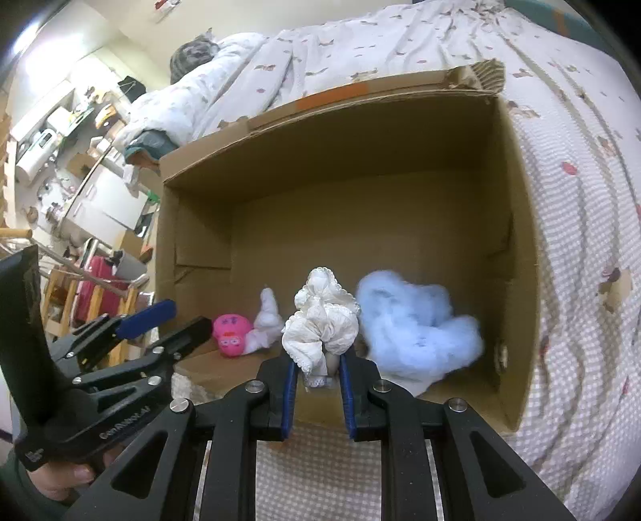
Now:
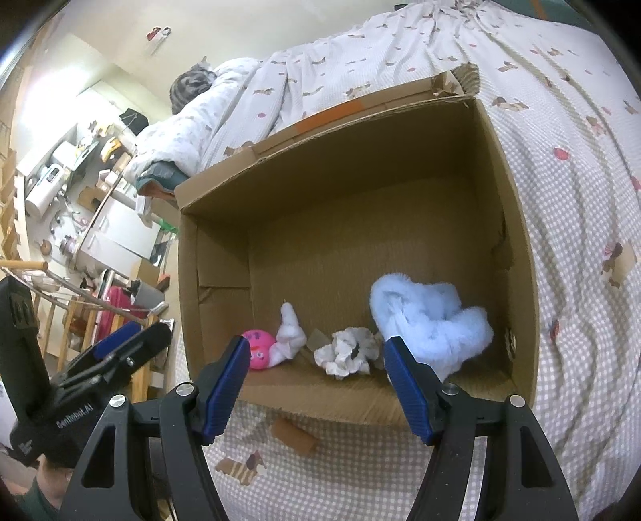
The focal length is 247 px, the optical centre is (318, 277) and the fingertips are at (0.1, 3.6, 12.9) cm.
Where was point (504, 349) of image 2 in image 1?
[491, 362]
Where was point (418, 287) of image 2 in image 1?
[408, 288]
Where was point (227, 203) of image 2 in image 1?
[214, 177]
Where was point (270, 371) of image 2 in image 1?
[242, 359]
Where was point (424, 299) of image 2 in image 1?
[413, 301]
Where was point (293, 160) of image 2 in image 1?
[288, 137]
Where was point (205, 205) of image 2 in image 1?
[189, 179]
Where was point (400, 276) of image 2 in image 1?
[391, 274]
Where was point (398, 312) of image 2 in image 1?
[385, 313]
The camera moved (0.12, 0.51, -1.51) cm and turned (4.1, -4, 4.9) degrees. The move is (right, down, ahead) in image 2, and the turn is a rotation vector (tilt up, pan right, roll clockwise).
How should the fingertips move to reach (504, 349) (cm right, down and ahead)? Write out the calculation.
In image 1: (491, 362)
Lens distortion: too large to triangulate
Estimated depth ≈ 14.4 cm
Right of the camera ≈ 14.2 cm
Down from the camera ≈ 5.5 cm
Offset = (right, down, depth) − fingertips = (14.2, 5.5, 14.4) − (0.1, 3.6, 12.9) = (14.1, 1.9, 1.5) cm
Between the fingers? no
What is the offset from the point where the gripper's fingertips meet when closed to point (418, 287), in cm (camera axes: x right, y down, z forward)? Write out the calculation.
In image 1: (408, 288)
Lens distortion: too large to triangulate
Estimated depth ≈ 15.9 cm
Right of the camera ≈ 6.8 cm
Down from the camera ≈ 0.7 cm
Offset = (right, down, depth) − fingertips = (6.8, 0.7, 15.9) − (0.1, 3.6, 12.9) = (6.7, -2.9, 3.0) cm
Between the fingers? no
